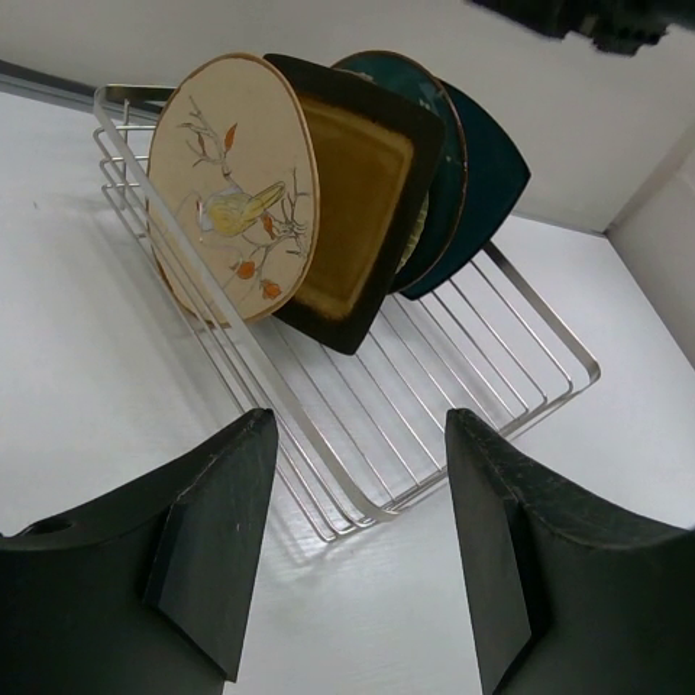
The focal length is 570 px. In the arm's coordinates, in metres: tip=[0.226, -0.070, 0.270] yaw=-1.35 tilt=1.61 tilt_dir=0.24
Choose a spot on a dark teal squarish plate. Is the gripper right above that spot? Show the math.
Dark teal squarish plate: pixel (500, 174)
Where the gripper would land: (171, 654)
Offset right in the picture ≈ 0.167 m
Offset up in the picture ≈ 0.370 m
Picture right, in the arm's axes = (cos(yaw), sin(yaw)) = (cos(-1.35), sin(-1.35)) = (0.219, -0.976)
Picture up, in the arm's axes = (-sin(yaw), cos(yaw)) = (0.976, 0.219)
Move = offset right × picture right + offset up × picture up = 0.167 × (0.219, -0.976) + 0.370 × (0.976, 0.219) = (0.398, -0.082) m
Goal = tip + move = (0.226, -0.070) + (0.398, -0.082) = (0.624, -0.152) m
Length of the move = √(0.398² + (-0.082)²) = 0.406 m
Lined up (within 0.02 m)? 0.406 ≥ 0.02, so no
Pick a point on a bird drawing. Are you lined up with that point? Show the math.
Bird drawing: pixel (229, 210)
Where the gripper would land: (171, 654)
Offset right in the picture ≈ -0.043 m (measured parallel to the ground, though from here the point appears right of the landing spot)
Offset up in the picture ≈ 0.266 m
Picture right, in the arm's axes = (cos(yaw), sin(yaw)) = (cos(-1.35), sin(-1.35)) = (0.219, -0.976)
Picture up, in the arm's axes = (-sin(yaw), cos(yaw)) = (0.976, 0.219)
Move = offset right × picture right + offset up × picture up = -0.043 × (0.219, -0.976) + 0.266 × (0.976, 0.219) = (0.250, 0.100) m
Goal = tip + move = (0.226, -0.070) + (0.250, 0.100) = (0.476, 0.030) m
Length of the move = √(0.250² + 0.100²) = 0.269 m
Lined up (within 0.02 m)? 0.269 ≥ 0.02, so no
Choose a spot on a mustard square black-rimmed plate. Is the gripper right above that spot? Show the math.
Mustard square black-rimmed plate: pixel (378, 141)
Where the gripper would land: (171, 654)
Offset right in the picture ≈ 0.041 m
Offset up in the picture ≈ 0.312 m
Picture right, in the arm's axes = (cos(yaw), sin(yaw)) = (cos(-1.35), sin(-1.35)) = (0.219, -0.976)
Picture up, in the arm's axes = (-sin(yaw), cos(yaw)) = (0.976, 0.219)
Move = offset right × picture right + offset up × picture up = 0.041 × (0.219, -0.976) + 0.312 × (0.976, 0.219) = (0.313, 0.028) m
Goal = tip + move = (0.226, -0.070) + (0.313, 0.028) = (0.539, -0.042) m
Length of the move = √(0.313² + 0.028²) = 0.314 m
Lined up (within 0.02 m)? 0.314 ≥ 0.02, so no
